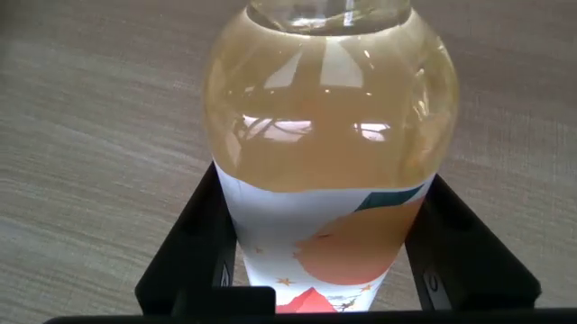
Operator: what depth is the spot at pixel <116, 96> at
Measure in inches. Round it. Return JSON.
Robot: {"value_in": 9}
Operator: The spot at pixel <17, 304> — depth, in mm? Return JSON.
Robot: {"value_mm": 183}
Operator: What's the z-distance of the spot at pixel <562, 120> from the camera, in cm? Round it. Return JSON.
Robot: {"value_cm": 22}
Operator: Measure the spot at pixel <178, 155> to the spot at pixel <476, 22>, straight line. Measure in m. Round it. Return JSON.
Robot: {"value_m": 0.27}
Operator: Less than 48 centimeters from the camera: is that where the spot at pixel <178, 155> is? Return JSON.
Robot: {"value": true}
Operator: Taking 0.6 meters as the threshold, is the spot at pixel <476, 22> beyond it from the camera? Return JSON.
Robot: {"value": false}
